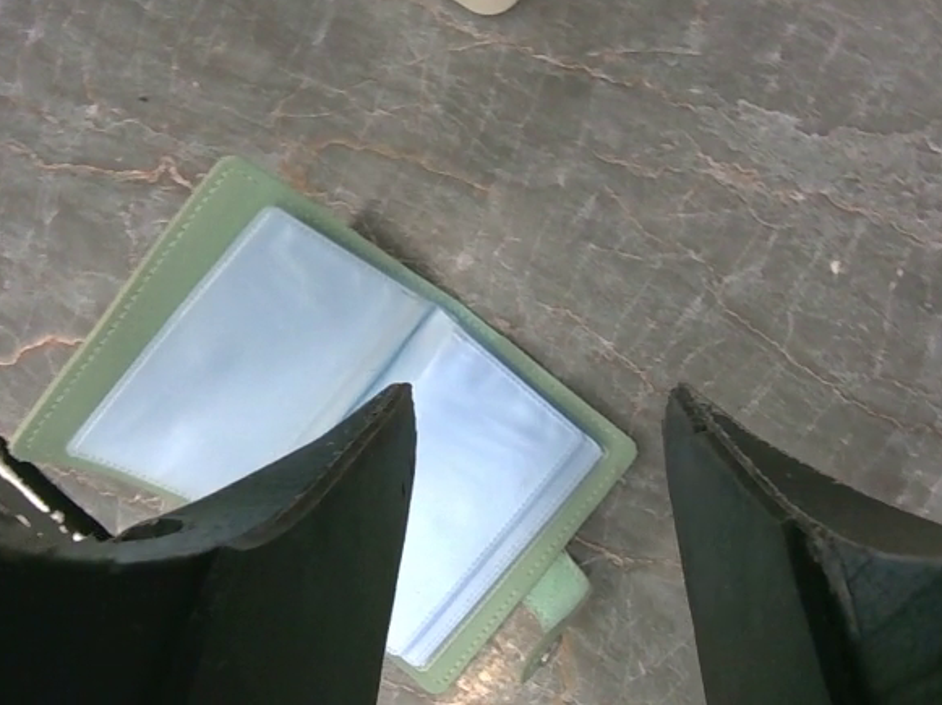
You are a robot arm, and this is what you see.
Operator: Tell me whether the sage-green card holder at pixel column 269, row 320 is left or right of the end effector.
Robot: left
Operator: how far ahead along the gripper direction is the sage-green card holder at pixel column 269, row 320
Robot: 0.048 m
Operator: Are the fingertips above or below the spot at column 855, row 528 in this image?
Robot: above
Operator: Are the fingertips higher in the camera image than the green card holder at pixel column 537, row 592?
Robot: yes
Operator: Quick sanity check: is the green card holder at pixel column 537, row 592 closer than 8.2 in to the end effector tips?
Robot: yes
